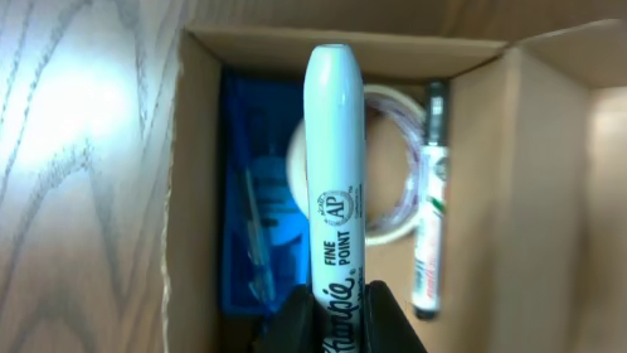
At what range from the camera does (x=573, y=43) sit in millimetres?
166

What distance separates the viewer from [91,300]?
278 mm

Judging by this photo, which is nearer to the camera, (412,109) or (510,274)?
(510,274)

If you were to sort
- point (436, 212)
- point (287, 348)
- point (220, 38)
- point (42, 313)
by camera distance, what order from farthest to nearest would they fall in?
1. point (42, 313)
2. point (436, 212)
3. point (220, 38)
4. point (287, 348)

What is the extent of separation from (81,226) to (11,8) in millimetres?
142

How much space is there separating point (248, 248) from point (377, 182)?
3.61 inches

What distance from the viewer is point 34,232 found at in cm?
27.4

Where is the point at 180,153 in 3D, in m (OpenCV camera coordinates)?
(-0.056, -0.010, 0.179)

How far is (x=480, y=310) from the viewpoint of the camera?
0.189 m

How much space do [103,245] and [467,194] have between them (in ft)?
0.748

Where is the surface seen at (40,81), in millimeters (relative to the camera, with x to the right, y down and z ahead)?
(-171, -60, 265)

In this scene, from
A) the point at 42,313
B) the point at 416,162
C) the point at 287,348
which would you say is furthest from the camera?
the point at 42,313

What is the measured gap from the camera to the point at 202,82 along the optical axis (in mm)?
196

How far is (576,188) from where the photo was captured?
24.3 centimetres

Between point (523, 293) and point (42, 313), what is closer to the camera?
point (523, 293)

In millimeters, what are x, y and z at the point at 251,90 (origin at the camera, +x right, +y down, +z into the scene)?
(-36, -51, 243)

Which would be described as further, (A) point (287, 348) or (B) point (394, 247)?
(B) point (394, 247)

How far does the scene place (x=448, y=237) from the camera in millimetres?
226

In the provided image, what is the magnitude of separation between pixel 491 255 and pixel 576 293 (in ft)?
0.433

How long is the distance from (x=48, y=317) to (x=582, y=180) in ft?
1.173

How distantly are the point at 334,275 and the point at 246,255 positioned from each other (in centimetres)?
16.6

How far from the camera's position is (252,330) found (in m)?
0.262

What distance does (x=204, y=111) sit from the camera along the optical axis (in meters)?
0.205
